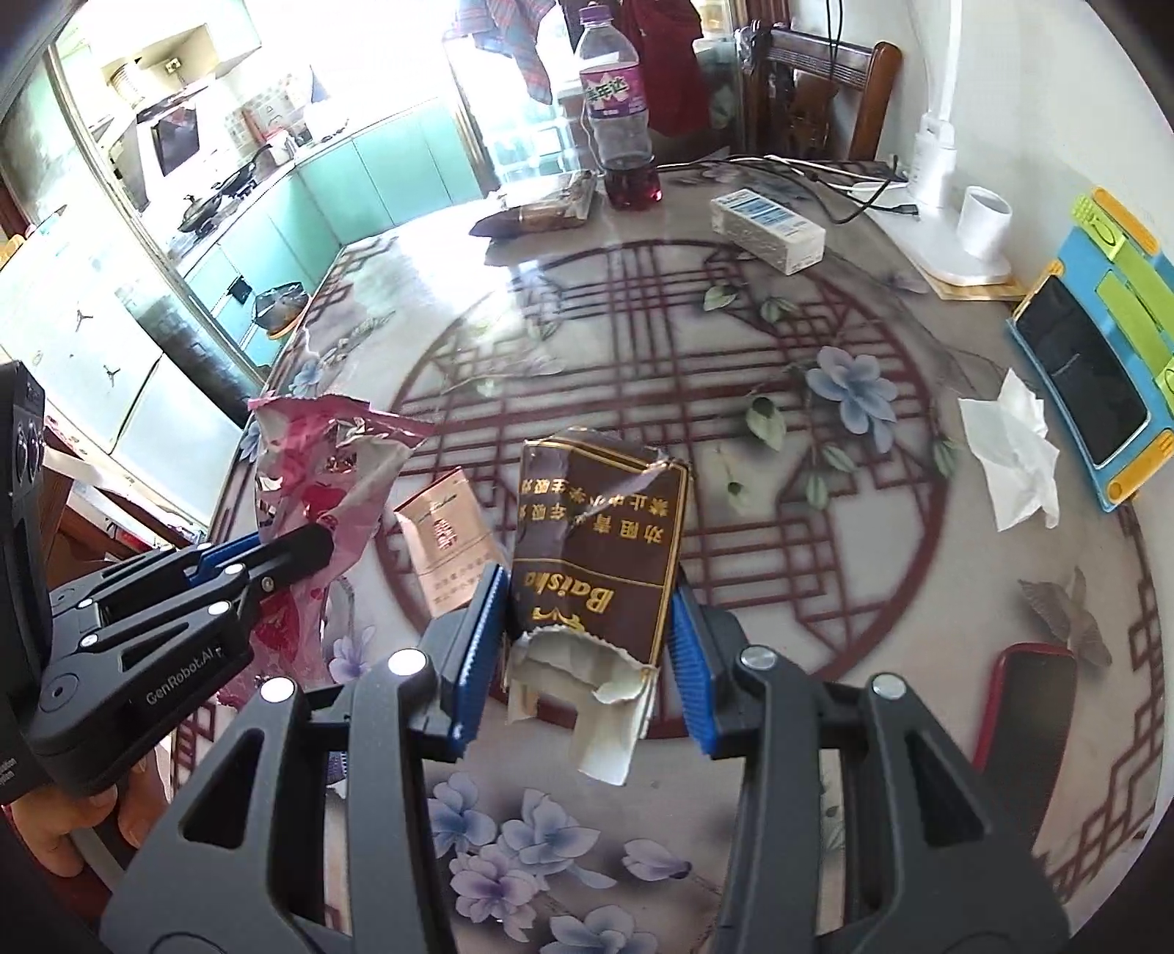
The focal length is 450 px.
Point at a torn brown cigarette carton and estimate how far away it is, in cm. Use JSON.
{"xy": [601, 501], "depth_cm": 11.7}
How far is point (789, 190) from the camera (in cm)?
44.7
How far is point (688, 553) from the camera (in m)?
0.250
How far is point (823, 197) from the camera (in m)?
0.426
